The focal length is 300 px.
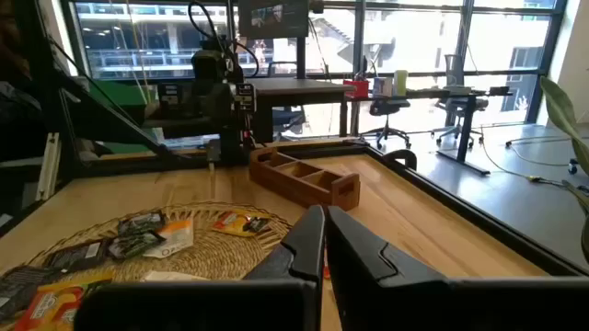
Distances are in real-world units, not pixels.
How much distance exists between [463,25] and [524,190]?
245.8cm

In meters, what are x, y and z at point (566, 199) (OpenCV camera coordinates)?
(2.109, 0.250, 2.337)

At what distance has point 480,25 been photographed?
3888mm

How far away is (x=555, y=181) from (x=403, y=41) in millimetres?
2262

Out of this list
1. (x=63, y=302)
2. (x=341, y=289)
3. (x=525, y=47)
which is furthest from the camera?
(x=525, y=47)

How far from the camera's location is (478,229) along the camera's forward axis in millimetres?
453

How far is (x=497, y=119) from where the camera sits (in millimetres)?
4261

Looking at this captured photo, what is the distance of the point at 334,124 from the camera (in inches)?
142.62

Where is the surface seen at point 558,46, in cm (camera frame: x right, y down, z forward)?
(354.1, -164.8, 405.4)

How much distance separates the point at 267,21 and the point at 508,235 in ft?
3.68

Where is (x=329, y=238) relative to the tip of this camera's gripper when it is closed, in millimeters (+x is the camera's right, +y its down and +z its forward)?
(-1, 3, -19)

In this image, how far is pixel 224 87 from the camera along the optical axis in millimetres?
547

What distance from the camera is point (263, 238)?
43.1 centimetres

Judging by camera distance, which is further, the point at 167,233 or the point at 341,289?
the point at 167,233

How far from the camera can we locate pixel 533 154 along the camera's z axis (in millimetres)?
3304

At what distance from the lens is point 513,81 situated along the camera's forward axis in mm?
4195

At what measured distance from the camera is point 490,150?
11.279 feet

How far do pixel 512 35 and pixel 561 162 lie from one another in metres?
1.99

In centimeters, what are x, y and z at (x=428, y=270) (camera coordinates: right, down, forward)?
(2.7, 2.2, 6.2)

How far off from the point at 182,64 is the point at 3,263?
330.8 cm

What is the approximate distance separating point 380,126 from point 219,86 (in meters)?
3.51

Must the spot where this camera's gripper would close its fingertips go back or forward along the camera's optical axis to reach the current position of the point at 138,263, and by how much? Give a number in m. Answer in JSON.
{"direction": "forward", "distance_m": 0.269}

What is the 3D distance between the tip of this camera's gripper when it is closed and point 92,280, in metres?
0.36

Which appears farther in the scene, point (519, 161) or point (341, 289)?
point (519, 161)

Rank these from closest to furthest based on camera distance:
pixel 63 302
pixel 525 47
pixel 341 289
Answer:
1. pixel 341 289
2. pixel 63 302
3. pixel 525 47

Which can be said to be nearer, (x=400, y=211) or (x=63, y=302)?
(x=63, y=302)

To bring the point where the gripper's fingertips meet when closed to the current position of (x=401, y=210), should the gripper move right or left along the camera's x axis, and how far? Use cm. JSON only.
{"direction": "right", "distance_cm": 16.6}
